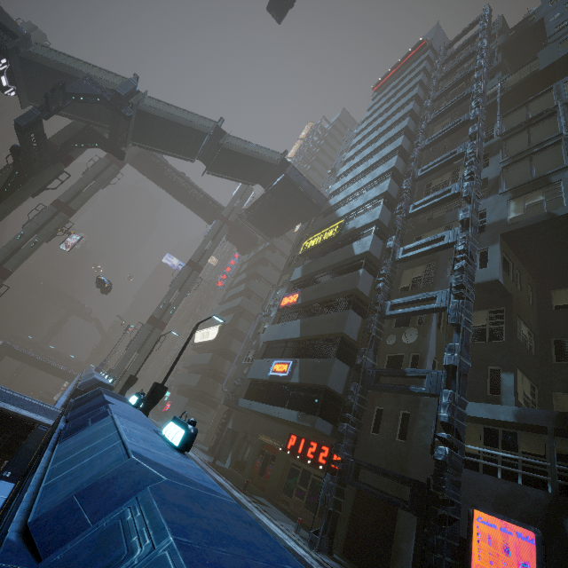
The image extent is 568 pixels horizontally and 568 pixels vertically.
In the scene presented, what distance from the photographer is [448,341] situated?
15.4m

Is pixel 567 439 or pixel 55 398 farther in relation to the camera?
pixel 55 398

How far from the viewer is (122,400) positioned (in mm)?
10172

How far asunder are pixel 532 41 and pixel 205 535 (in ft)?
132

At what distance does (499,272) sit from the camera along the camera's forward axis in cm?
1386

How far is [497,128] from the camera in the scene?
1956cm

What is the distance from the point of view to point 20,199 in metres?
21.6

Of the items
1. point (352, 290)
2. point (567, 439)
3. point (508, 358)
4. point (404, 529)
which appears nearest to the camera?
point (567, 439)

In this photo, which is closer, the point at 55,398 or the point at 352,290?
the point at 352,290

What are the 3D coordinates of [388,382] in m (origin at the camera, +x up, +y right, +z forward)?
(-5.21, 5.54, 15.09)

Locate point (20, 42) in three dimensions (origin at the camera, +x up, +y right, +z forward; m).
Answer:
(15.73, -17.11, 18.47)

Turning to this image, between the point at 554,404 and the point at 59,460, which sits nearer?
the point at 59,460

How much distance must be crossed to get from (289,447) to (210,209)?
1457 inches

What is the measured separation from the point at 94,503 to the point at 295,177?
99.1 feet

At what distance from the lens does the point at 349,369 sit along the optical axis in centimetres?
1510

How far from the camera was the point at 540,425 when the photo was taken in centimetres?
951

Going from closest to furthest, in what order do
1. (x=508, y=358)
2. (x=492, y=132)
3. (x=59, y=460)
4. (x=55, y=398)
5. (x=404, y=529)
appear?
(x=59, y=460)
(x=404, y=529)
(x=508, y=358)
(x=492, y=132)
(x=55, y=398)

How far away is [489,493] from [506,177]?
16.7 meters

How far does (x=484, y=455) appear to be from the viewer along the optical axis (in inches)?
433

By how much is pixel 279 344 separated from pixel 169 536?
64.2 feet

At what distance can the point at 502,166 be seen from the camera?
17516mm

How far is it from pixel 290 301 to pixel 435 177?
15.1 metres

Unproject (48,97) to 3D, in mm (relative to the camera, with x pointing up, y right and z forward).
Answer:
(11429, -14416, 17375)
